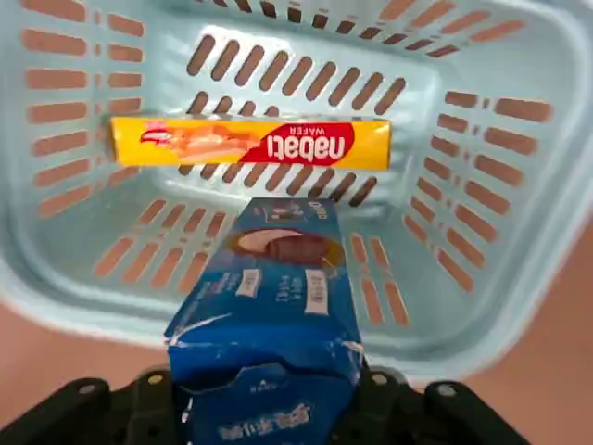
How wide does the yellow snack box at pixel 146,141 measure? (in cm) 2.9 cm
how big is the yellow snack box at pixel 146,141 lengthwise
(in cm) 19.4 cm
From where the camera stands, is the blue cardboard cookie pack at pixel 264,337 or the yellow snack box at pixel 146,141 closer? the blue cardboard cookie pack
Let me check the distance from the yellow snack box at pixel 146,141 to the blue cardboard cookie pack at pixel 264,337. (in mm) 201 mm
